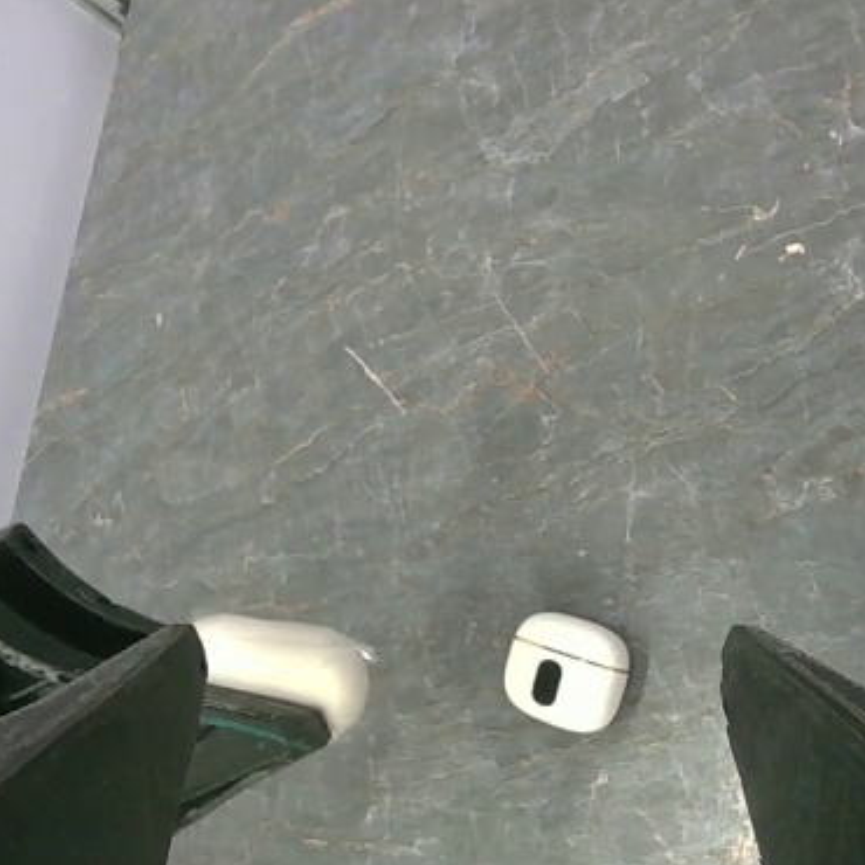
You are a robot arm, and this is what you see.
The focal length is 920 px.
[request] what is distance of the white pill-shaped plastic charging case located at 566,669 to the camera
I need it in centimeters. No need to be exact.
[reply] 37 cm
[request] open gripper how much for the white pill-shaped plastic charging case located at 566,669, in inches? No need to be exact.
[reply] 2 in
